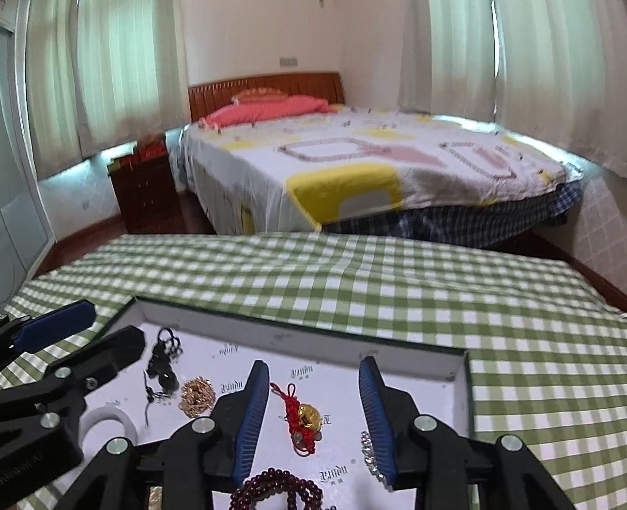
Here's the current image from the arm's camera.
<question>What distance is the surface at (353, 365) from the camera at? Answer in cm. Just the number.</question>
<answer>23.0</answer>
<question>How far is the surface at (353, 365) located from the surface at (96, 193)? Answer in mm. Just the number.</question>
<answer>2562</answer>
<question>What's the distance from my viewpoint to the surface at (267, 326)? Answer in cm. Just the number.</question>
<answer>24.1</answer>
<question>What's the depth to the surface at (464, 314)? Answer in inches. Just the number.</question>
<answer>10.5</answer>
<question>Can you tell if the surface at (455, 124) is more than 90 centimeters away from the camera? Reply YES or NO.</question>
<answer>YES</answer>
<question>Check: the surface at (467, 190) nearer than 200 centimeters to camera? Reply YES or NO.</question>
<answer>YES</answer>
